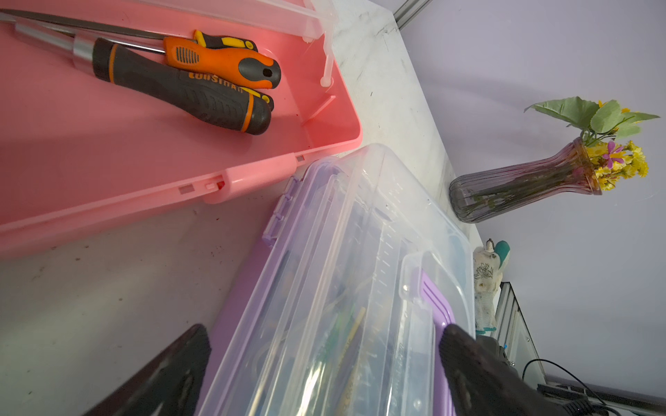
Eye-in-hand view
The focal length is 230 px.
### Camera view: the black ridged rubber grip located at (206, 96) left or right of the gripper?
I'd say left.

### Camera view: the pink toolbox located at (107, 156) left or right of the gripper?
I'd say left.

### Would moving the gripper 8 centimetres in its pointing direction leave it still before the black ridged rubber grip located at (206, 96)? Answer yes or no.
yes

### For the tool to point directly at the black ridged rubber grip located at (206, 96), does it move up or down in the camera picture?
Up in the wrist-cam view.

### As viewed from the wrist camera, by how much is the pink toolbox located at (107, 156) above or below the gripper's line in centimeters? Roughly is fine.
That's 5 centimetres up, gripper frame.

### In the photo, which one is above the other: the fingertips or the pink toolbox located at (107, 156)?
In the photo, the pink toolbox located at (107, 156) is above the fingertips.

